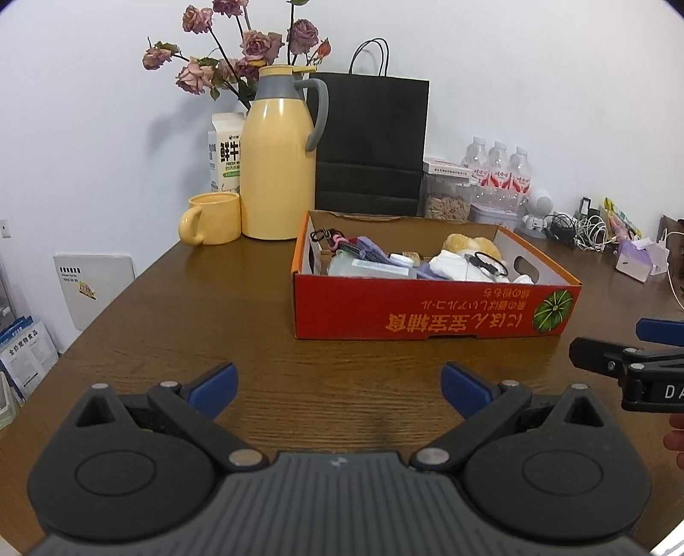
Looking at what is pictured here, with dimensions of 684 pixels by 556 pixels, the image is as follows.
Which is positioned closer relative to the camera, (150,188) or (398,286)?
(398,286)

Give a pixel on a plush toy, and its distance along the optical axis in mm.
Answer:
[470, 246], 424 mm

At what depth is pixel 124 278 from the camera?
2.854 feet

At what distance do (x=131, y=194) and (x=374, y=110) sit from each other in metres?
0.704

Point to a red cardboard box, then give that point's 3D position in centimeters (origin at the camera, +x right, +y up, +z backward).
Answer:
(427, 317), at (8.3, -3.0, -29.7)

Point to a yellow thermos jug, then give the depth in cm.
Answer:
[278, 167], 49.6 cm

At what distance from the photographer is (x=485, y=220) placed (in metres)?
0.654

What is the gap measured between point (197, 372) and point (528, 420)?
25.5 cm

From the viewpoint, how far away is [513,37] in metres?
0.549

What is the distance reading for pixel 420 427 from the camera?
217 mm

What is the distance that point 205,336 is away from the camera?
0.301 m

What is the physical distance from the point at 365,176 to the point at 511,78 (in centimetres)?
49.8

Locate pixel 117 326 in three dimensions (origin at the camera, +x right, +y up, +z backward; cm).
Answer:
(-25.3, -4.6, -29.7)

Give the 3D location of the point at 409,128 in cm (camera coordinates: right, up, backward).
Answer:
(14.3, 32.4, -58.9)

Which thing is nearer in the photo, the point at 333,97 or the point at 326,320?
the point at 326,320

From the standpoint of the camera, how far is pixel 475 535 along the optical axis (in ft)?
0.118

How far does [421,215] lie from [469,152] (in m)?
0.223

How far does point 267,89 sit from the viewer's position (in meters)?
0.454

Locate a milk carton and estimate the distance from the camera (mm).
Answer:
(225, 150), 550 mm

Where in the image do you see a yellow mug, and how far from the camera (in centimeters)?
(212, 218), 50.1 centimeters

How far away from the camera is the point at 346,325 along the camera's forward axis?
0.298 m

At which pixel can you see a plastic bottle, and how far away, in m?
[367, 267], 0.302 m

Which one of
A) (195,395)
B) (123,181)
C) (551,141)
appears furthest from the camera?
(123,181)
